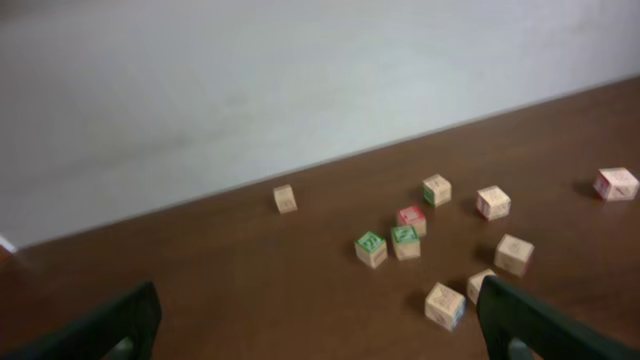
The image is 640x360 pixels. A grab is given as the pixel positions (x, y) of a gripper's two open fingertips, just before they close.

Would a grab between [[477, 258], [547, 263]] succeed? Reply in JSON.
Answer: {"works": true}

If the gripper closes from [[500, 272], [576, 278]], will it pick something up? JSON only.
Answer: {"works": false, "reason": "slips"}

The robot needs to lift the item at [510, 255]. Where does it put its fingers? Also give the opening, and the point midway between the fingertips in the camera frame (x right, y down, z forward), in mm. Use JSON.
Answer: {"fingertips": [[489, 251], [536, 270]], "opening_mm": 53, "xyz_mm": [233, 97, 392]}

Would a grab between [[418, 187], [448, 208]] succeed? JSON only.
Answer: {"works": true}

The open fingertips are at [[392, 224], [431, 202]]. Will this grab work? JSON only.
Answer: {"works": false, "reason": "finger_hits_object"}

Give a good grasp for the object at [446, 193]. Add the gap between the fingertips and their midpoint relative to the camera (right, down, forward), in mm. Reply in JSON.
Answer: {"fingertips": [[418, 207], [455, 185]], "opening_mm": 75, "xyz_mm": [182, 24, 506]}

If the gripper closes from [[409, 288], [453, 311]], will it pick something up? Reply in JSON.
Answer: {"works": false, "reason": "finger_hits_object"}

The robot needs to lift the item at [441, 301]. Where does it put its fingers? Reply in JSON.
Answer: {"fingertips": [[423, 297], [470, 323]]}

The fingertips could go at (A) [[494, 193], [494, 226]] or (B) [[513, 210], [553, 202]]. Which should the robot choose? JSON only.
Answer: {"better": "A", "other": "misses"}

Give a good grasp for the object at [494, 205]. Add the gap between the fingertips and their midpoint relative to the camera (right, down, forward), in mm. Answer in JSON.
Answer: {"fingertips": [[473, 213], [511, 205]], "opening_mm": 55, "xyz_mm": [246, 41, 462]}

